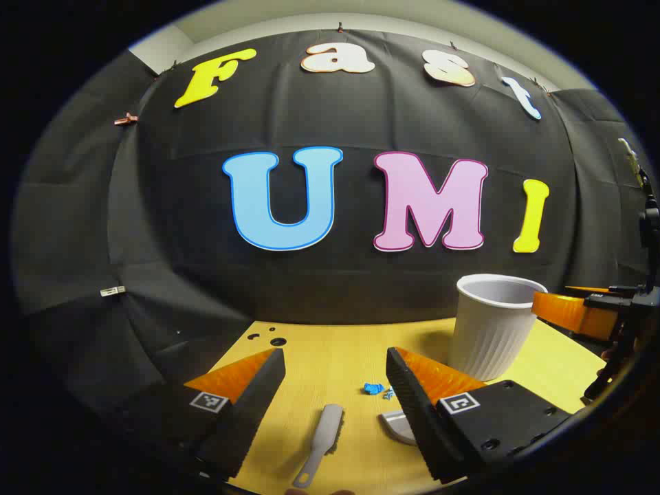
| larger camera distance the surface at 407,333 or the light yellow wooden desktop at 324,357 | surface at 407,333 |
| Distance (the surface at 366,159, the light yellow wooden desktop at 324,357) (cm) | 62.2 |
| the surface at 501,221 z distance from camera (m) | 0.547 |
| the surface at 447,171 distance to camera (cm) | 52.1 |
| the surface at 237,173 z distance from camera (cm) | 53.2 |
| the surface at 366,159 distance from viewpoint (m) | 0.530 |
